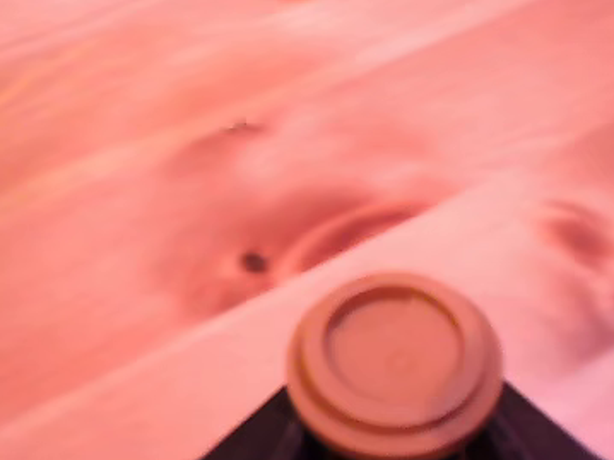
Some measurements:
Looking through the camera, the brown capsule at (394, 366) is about 10.3 cm away.
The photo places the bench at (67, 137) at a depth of 18.5 cm.
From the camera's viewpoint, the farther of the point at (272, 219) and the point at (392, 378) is the point at (272, 219).
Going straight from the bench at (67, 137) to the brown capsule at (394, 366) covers 11.3 cm.
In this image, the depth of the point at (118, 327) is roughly 15.3 cm.
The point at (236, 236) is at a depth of 16.5 cm.
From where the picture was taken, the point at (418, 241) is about 16.2 cm away.
